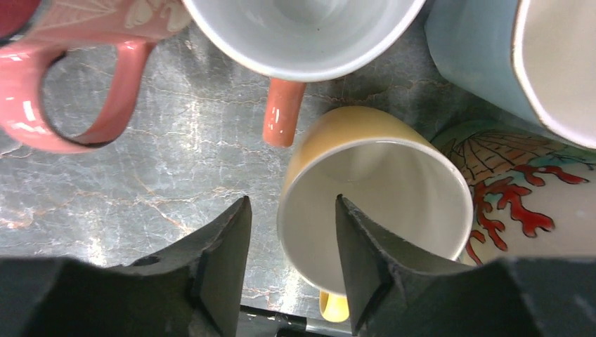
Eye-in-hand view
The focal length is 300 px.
[request] Determine how far the end effector tips are from the upright yellow cup at (x=393, y=190).
[reply] approximately 3.0 in
[request] Determine how far the end effector tips are from the coral-patterned cup at (x=521, y=190).
[reply] approximately 3.9 in
[request] Determine how far the end effector tips are from the light blue cup at (x=471, y=57).
[reply] approximately 3.8 in
